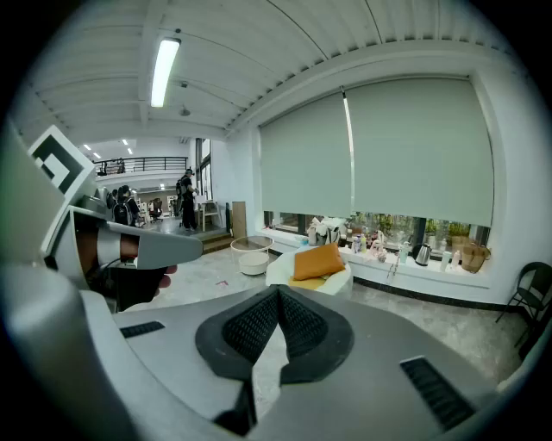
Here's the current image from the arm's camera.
Input: Guess how far the spot at pixel (354, 158) is from the lens.
Output: 1.39 meters.
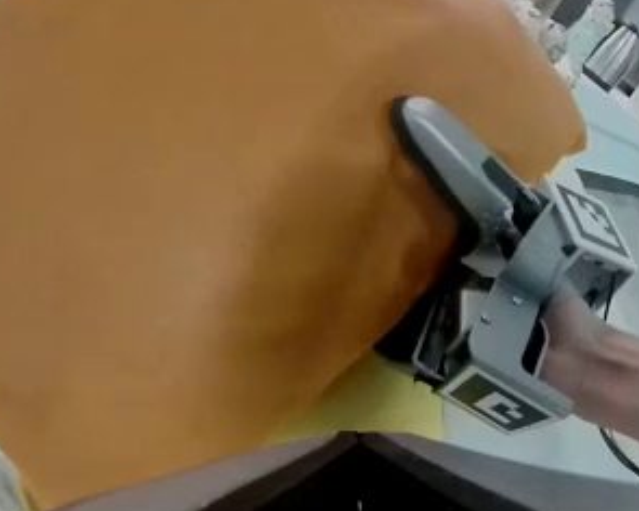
Input: Guess how far the spot at pixel (581, 9) is from the lens.
Output: 0.72 meters.
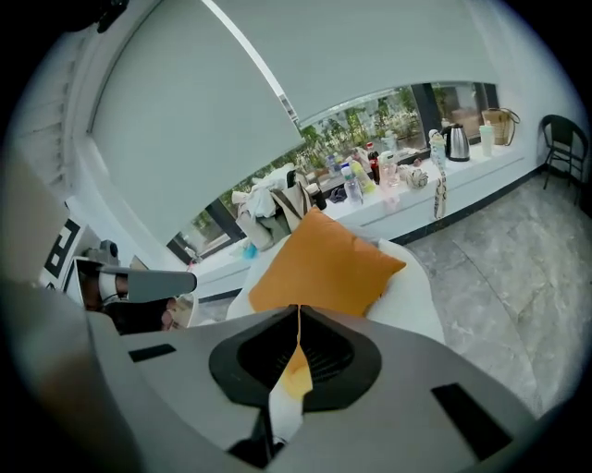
Input: Guess how far the spot at pixel (215, 160) is from the lens.
Output: 0.72 meters.
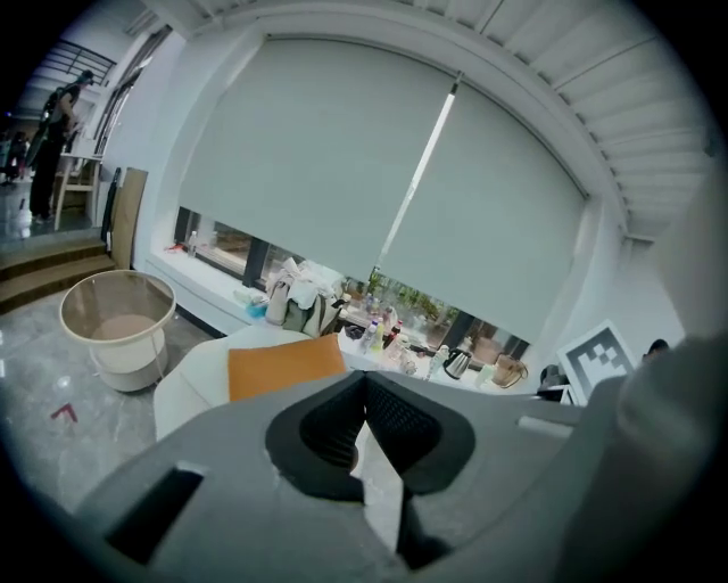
Input: Guess how far the spot at pixel (370, 440) is from the lens.
Output: 0.58 meters.
